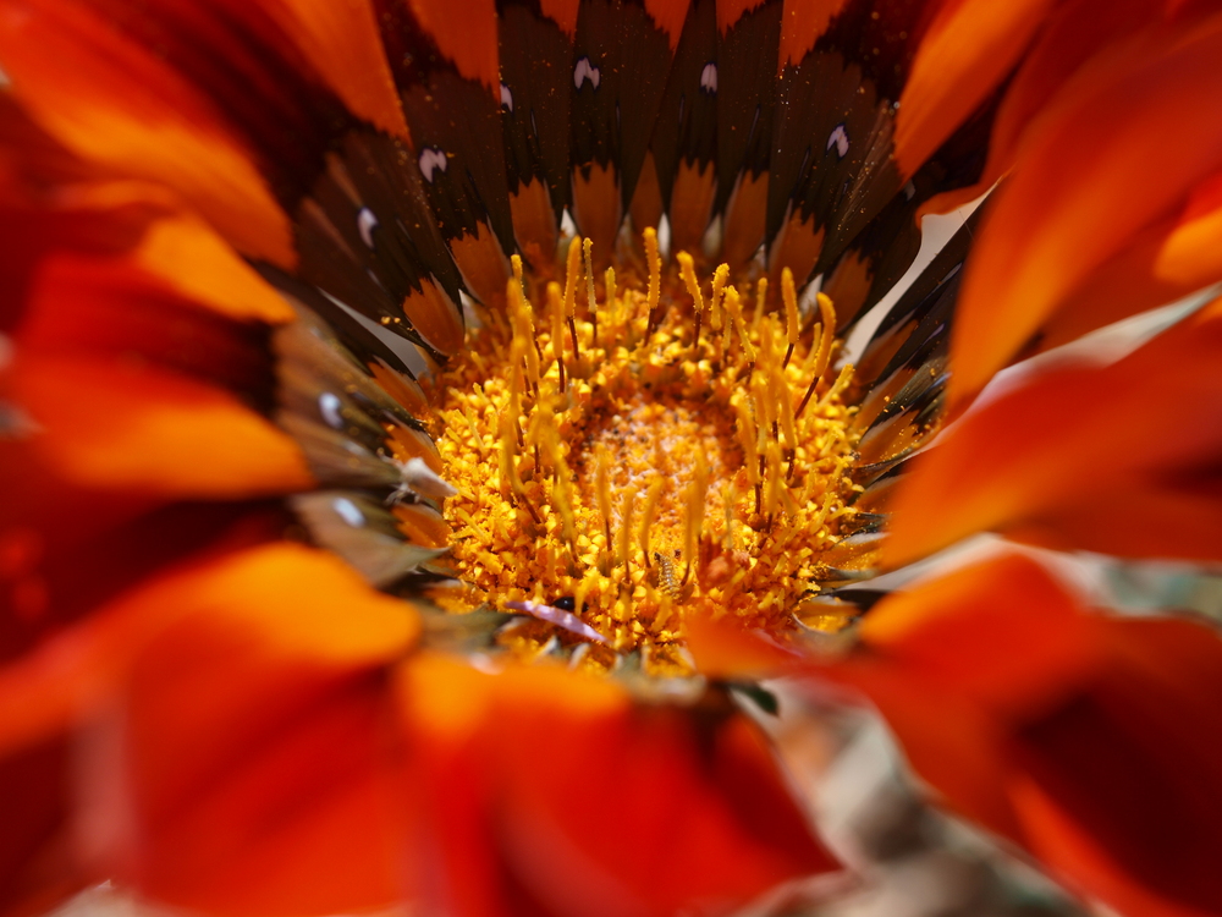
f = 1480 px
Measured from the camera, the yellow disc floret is three inches away.
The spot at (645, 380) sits three inches from the camera.
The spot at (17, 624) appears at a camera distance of two inches.
